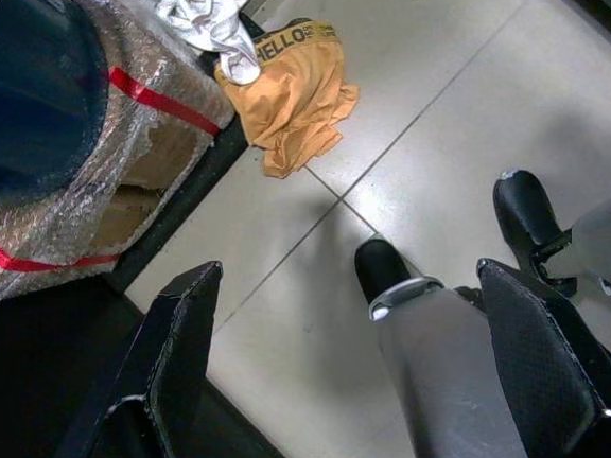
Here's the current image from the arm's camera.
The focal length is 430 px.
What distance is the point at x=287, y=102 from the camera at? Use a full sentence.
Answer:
As far as I can tell, the point at x=287, y=102 is 579 mm from the camera.
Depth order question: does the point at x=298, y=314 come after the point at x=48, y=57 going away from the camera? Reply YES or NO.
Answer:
YES
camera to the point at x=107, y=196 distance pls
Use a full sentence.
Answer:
The depth of the point at x=107, y=196 is 435 mm.
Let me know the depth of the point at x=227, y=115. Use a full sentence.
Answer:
Seen from the camera, the point at x=227, y=115 lies at a depth of 571 mm.
